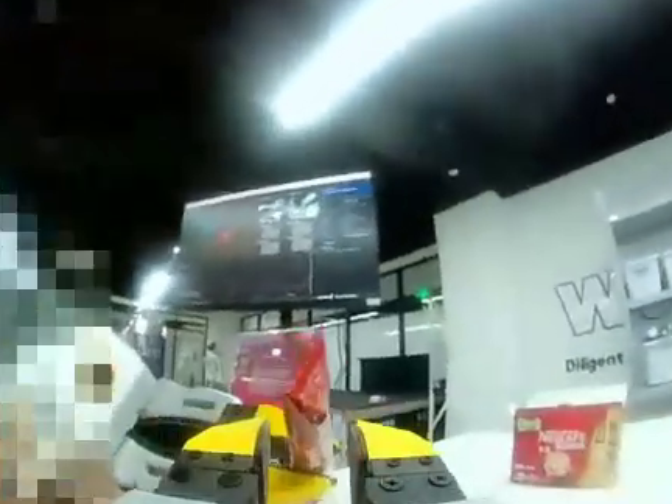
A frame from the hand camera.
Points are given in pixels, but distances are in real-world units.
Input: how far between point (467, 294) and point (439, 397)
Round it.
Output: roughly 0.9 m
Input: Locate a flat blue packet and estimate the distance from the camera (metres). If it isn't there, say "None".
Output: None
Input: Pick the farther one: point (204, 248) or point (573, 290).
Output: point (573, 290)
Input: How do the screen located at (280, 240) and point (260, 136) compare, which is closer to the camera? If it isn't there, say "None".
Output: the screen located at (280, 240)
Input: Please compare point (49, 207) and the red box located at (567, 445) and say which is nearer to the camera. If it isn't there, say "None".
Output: the red box located at (567, 445)
